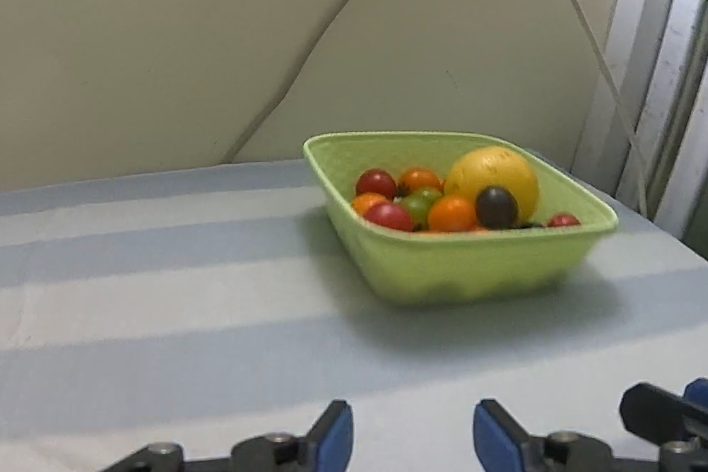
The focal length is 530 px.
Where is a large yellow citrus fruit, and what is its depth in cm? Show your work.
Pixel: (485, 167)
Edges: (455, 163), (538, 193)
Apparent size = √((538 − 455)² + (193 − 163)²) = 88 px
Real size ≈ 5.9 cm
Depth = focal length × real size ÷ apparent size = 530 × 5.9 ÷ 88 = 35.5 cm
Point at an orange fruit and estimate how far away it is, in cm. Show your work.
Pixel: (453, 215)
Edges: (428, 214), (475, 214)
Apparent size = 475 − 428 = 47 px
Real size ≈ 2.9 cm
Depth = focal length × real size ÷ apparent size = 530 × 2.9 ÷ 47 = 32.7 cm
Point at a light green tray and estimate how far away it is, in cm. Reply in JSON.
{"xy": [410, 268], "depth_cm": 26.8}
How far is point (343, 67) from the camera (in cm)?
46.7
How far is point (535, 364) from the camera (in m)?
0.273
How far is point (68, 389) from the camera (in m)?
0.205
